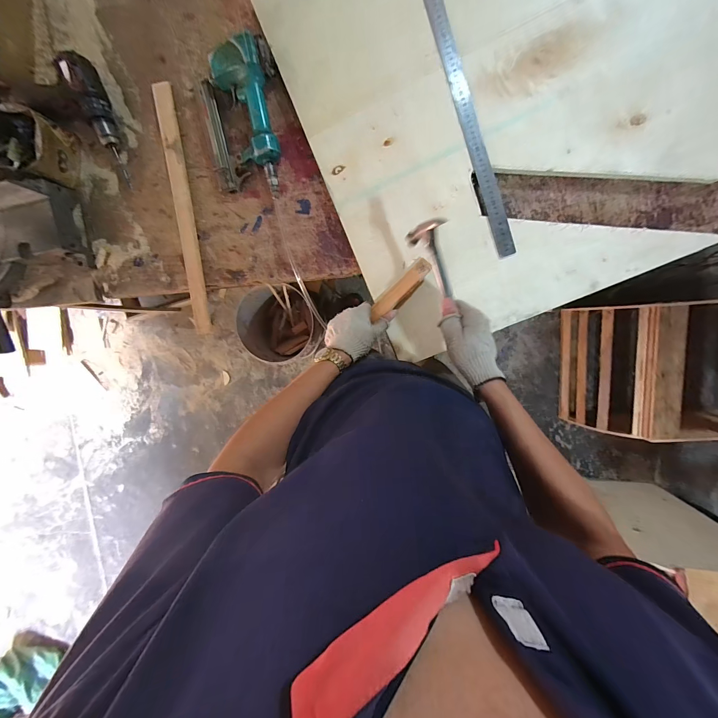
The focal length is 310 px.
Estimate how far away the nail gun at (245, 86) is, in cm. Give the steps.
Edges: (225, 40), (237, 192)
Physical size ~ 27.7 cm
Size in pixels = sqrt((237 - 225)**2 + (192 - 40)**2) = 152 px
Depth = focal length * physical size / size in pixels = 310 * 27.7 / 152 = 56.5 cm
